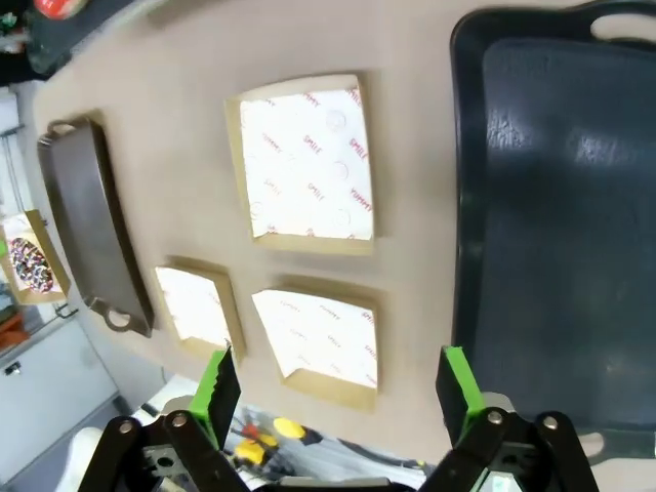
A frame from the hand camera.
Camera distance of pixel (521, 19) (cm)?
18.6 cm
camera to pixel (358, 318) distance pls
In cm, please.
35.8 cm
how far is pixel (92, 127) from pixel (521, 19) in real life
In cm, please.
53.1 cm
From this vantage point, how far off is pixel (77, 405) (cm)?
311.3 cm
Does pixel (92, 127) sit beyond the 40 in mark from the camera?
no
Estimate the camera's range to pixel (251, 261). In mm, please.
411 mm
